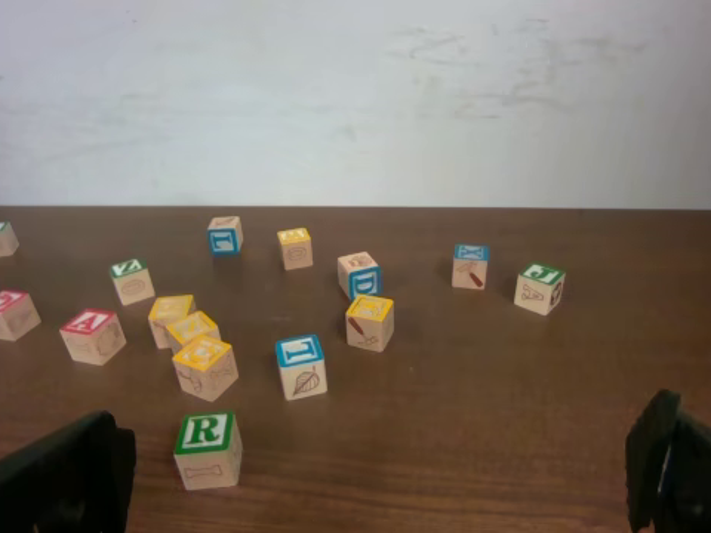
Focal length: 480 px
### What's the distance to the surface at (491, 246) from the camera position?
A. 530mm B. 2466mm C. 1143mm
A.

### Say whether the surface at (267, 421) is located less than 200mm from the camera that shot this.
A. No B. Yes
A.

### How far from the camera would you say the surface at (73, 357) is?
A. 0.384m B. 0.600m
A.

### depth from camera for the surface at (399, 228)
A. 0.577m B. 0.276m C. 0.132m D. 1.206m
A.

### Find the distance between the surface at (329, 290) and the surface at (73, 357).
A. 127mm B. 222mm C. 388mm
B.

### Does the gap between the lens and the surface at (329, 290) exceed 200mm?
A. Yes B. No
A.

